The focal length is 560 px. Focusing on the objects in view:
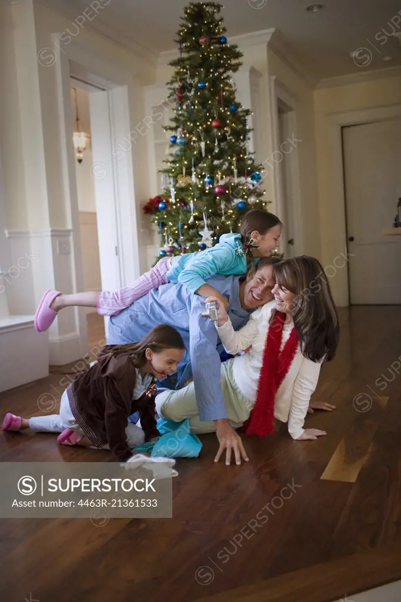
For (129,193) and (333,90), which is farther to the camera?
(333,90)

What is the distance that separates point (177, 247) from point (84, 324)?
96cm

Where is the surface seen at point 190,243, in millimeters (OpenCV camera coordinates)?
(-77, -426, 4172)

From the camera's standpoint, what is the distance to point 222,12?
15.5 feet

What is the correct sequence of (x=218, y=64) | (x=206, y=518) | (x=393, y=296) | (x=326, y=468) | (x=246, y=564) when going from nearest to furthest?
(x=246, y=564)
(x=206, y=518)
(x=326, y=468)
(x=218, y=64)
(x=393, y=296)

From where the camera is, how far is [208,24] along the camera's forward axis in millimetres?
4074

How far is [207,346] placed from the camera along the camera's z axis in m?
2.18

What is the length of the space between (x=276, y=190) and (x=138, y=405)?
383 centimetres

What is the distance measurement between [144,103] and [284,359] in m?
3.85

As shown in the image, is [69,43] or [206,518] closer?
[206,518]

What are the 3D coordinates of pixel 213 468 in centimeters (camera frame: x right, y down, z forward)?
(5, 62, 207)

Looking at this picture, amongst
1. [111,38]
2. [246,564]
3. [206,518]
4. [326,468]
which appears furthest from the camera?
[111,38]

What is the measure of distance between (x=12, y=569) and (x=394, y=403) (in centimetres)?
201

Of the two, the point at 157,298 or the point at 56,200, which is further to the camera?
the point at 56,200

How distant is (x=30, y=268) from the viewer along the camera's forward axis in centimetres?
418

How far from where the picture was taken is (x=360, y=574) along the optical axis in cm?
136

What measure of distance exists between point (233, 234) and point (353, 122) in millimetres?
5018

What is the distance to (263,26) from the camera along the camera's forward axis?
201 inches

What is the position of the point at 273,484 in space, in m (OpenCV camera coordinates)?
(0.25, 0.62, 1.90)

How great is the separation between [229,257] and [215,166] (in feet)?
5.94

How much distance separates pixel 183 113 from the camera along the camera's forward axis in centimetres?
419

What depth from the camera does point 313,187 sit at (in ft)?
23.2

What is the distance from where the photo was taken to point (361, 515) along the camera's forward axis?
5.43 ft
